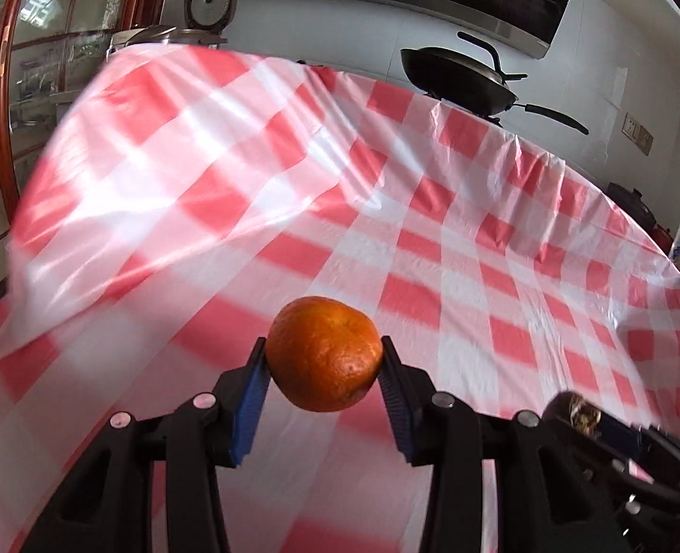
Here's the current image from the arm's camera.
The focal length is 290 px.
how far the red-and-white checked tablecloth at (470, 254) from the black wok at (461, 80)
approx. 42 cm
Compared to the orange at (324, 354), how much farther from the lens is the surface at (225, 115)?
approx. 12 cm
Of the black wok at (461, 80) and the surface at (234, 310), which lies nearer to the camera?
the surface at (234, 310)
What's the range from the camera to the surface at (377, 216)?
approx. 38 cm
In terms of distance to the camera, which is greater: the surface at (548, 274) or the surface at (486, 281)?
the surface at (548, 274)
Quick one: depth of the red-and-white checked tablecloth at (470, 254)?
approx. 37 cm
